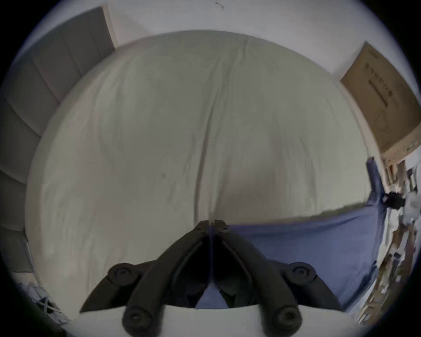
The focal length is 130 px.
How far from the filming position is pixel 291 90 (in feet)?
0.675

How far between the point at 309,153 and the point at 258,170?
0.097 metres

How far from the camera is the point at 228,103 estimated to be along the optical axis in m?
0.168

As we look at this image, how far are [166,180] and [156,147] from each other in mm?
43

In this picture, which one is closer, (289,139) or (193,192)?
(193,192)

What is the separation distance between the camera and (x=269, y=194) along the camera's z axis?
12.8cm

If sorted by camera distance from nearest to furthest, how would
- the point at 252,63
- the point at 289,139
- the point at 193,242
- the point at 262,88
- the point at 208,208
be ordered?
the point at 193,242, the point at 208,208, the point at 289,139, the point at 262,88, the point at 252,63

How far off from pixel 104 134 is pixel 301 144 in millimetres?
290

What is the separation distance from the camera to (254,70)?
0.716 ft

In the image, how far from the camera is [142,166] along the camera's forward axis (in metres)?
0.128

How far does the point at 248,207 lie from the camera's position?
0.122 m

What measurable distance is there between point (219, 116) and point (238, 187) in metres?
0.093

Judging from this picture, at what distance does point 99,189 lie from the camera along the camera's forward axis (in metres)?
0.115

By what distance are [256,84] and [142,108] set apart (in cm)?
20.1

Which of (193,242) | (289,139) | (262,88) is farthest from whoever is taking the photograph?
(262,88)

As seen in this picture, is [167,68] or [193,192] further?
[167,68]

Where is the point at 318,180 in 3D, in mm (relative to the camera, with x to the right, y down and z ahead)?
(155, 16, 138)

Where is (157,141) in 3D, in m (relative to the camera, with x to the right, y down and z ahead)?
(-0.063, -0.032, 0.139)

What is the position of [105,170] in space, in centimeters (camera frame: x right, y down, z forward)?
(-13.1, 0.2, 12.3)

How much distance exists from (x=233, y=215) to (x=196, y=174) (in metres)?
0.056

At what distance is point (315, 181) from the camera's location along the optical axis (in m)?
0.137

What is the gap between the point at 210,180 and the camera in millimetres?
128

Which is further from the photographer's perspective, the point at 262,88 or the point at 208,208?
the point at 262,88
